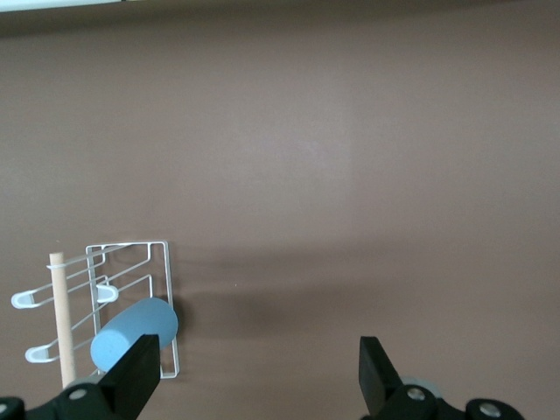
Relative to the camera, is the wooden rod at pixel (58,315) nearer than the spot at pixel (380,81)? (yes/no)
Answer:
Yes
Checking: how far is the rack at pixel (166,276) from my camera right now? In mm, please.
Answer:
About 549 mm
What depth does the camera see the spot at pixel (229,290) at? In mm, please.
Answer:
About 547 mm
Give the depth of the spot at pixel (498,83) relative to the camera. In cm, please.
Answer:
About 50.7 cm
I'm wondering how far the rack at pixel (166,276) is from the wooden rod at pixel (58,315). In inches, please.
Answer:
About 7.1 in
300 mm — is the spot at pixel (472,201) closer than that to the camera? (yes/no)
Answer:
No
